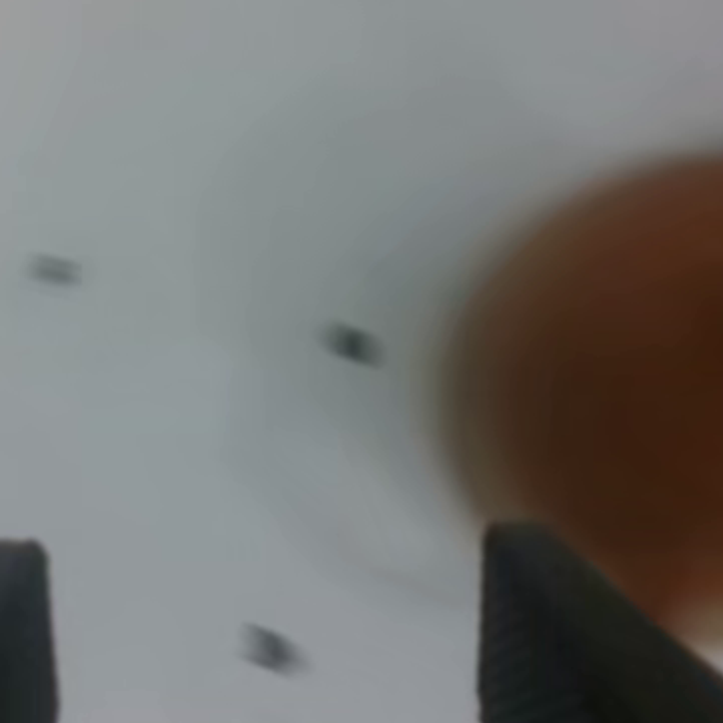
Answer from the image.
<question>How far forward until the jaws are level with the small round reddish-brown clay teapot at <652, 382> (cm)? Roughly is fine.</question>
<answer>14cm forward.</answer>
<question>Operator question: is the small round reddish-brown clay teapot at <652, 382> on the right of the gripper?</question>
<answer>Yes</answer>
